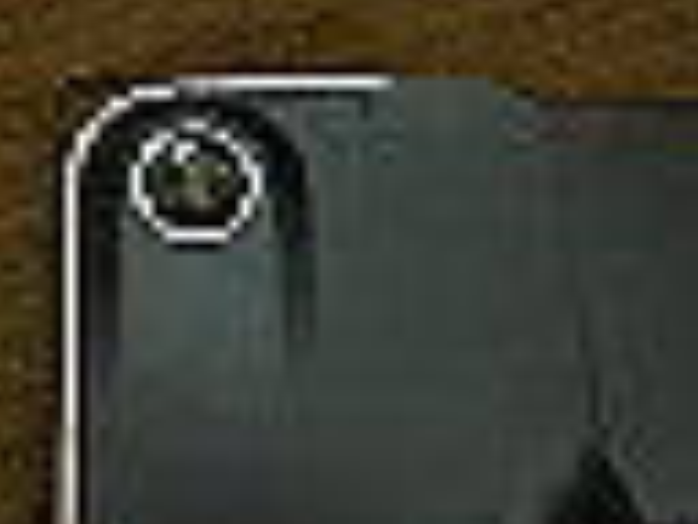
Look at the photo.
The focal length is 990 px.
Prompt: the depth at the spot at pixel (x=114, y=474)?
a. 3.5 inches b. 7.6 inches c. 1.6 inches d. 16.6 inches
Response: d.

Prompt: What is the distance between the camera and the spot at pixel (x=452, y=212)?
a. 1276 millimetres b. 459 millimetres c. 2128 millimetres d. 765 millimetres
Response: b.

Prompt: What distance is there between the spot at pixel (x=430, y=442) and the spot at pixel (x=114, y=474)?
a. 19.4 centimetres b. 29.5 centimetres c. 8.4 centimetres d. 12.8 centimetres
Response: d.

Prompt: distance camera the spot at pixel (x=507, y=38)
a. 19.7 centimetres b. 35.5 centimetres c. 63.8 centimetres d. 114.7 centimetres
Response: c.

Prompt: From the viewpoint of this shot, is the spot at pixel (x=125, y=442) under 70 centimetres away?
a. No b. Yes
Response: b.

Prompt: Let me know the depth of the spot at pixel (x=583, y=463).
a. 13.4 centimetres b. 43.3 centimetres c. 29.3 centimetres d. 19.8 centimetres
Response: b.

